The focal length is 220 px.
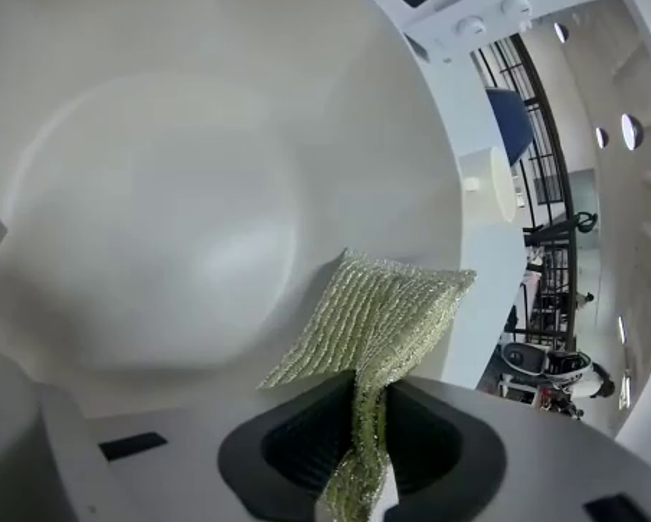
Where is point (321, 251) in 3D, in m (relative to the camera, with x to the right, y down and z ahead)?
(-0.003, -0.006, 0.150)

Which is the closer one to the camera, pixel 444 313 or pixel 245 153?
pixel 444 313

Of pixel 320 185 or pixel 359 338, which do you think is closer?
pixel 359 338

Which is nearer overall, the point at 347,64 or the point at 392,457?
the point at 392,457

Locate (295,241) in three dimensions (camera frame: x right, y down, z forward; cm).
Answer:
(-2.0, -1.3, 14.8)

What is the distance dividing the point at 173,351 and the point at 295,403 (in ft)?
0.27

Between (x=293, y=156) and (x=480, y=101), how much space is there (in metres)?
0.60

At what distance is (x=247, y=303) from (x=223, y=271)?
0.02 meters

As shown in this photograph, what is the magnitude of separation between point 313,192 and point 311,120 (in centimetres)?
4.9

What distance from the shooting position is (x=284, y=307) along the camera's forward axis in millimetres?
141

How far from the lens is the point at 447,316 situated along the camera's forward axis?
0.09 m

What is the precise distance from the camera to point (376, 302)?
0.368 ft

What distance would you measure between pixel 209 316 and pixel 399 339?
0.11m

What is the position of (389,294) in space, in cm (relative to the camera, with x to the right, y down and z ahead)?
(3.3, 1.8, 10.8)

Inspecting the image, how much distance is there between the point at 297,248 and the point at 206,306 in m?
0.07

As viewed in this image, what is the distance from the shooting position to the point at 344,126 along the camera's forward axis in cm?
12.9

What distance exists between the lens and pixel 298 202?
0.15m

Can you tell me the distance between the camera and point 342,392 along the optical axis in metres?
0.09

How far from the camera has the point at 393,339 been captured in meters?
0.09

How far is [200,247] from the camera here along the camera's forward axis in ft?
0.40

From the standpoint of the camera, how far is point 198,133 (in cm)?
11.7
